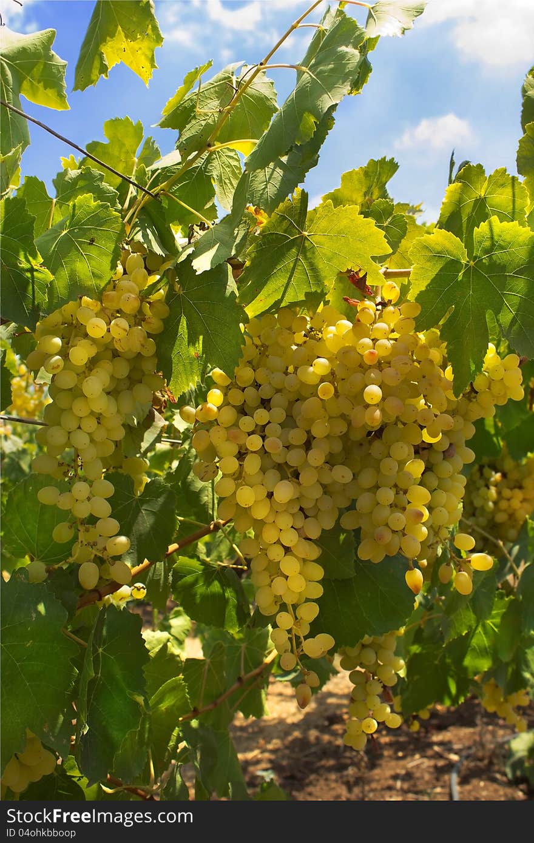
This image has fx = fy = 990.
1. Not the length, the width: how wide is the ripe grape bunch at (339,449)? I need it in metres. Number only.
0.193
2. the vine stem at (149,564), width
I need it in metres. Number only.
0.007
3. how far away is the green leaf at (112,689) from the camera in this shot
I need it in metres. Number only.
0.724
4. How far away does the ripe grape bunch at (339,449) sit from the point where this was shot? I need it in metres. Number only.
0.695
